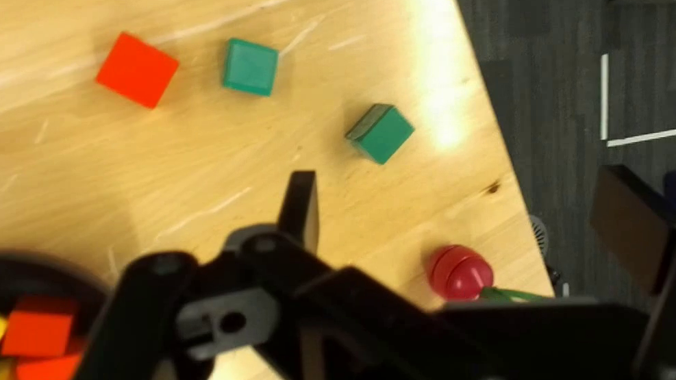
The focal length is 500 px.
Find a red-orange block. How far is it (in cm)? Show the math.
Pixel: (42, 315)
Endpoints: (38, 356), (41, 296)
Span in pixels = √((41 - 38)² + (356 - 296)²) = 60 px
True span ≈ 3.7 cm
Depth = focal length × true span / span in pixels = 500 × 3.7 / 60 = 30.8 cm
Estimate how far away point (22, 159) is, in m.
0.338
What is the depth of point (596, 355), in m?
0.082
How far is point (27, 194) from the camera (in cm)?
34.1
